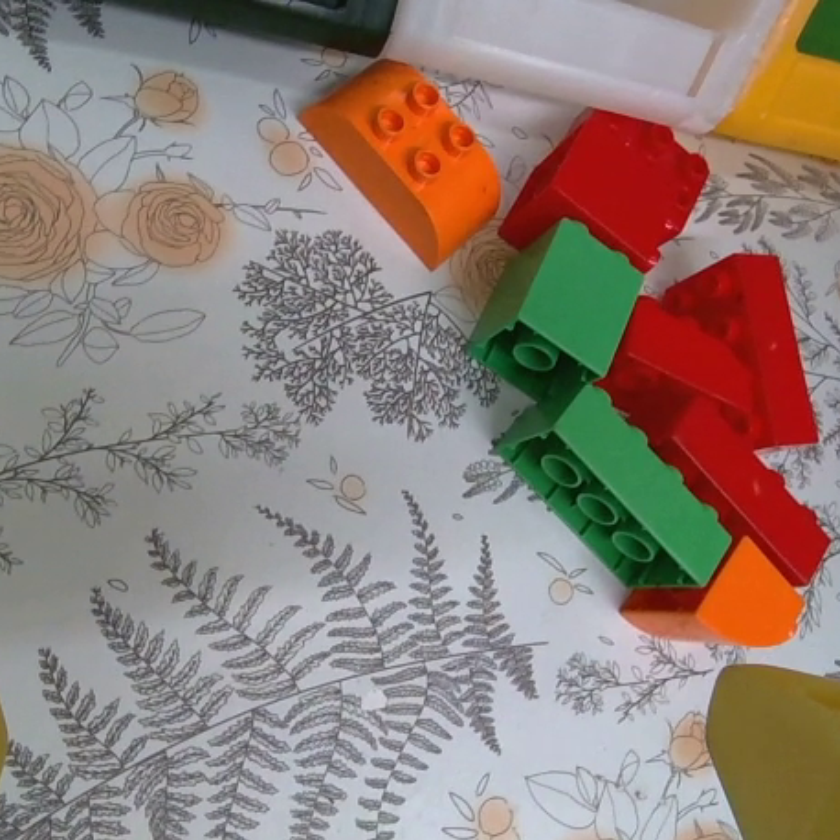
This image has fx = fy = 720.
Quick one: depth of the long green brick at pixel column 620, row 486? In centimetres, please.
19.5
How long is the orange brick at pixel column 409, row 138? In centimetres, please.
5.9
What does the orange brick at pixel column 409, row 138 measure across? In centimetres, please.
3.7
